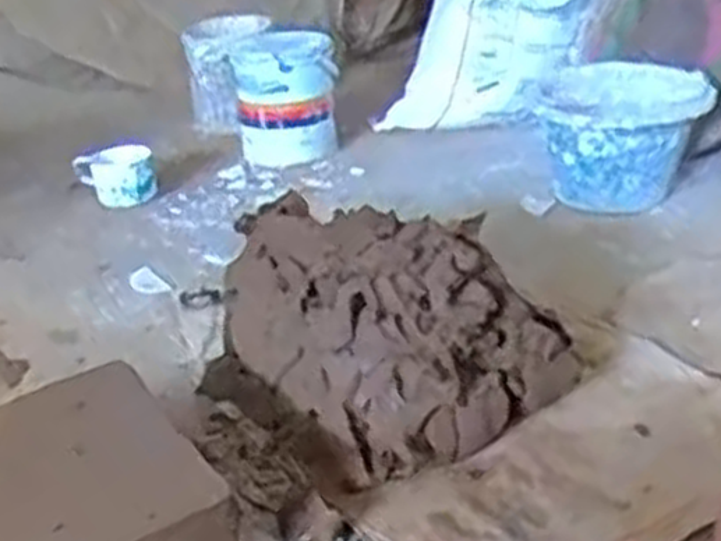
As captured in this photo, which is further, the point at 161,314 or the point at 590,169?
the point at 590,169

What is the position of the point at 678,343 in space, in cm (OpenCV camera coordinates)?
(36.3, 8.6, 127.2)

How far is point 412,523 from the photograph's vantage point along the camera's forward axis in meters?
1.01

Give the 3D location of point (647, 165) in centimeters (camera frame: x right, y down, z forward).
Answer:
(39.1, -14.1, 153.9)

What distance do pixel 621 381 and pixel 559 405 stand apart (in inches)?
3.77

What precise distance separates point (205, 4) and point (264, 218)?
154.7 cm

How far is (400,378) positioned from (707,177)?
817 mm

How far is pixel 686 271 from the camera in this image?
1.37 meters

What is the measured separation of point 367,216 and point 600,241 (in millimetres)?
576

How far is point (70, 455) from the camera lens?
92.2cm

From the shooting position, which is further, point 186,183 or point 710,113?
point 186,183

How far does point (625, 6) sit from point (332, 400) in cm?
99.9

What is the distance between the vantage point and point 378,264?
40.95 inches

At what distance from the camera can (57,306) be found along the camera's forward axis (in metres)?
1.43

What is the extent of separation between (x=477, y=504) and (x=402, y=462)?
3.21 inches

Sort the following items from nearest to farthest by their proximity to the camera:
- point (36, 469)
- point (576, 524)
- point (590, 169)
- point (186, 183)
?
point (36, 469)
point (576, 524)
point (590, 169)
point (186, 183)

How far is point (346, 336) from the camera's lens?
1054 mm

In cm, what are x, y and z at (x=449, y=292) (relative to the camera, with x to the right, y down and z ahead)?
(8.3, 2.2, 103.1)

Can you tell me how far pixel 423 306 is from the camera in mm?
1029

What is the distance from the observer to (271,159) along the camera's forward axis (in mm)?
1839

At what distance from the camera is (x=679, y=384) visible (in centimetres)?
119.5

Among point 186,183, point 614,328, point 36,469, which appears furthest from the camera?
point 186,183

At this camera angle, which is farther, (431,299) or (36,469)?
(431,299)
